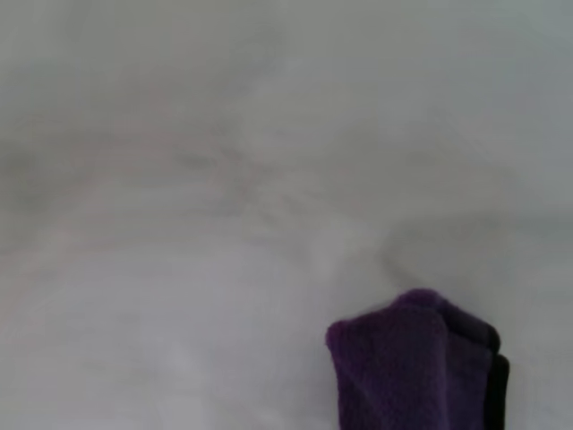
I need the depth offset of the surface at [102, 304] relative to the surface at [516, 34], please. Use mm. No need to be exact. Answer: Something like -45 millimetres.
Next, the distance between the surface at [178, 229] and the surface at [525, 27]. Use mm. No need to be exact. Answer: Close to 208 millimetres.
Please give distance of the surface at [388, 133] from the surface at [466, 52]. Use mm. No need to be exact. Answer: That's roughly 62 millimetres.
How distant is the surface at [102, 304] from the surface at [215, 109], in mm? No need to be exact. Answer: 103 millimetres
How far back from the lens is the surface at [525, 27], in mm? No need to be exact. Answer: Maybe 288 millimetres.
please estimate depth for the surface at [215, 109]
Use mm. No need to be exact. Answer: 260 millimetres.
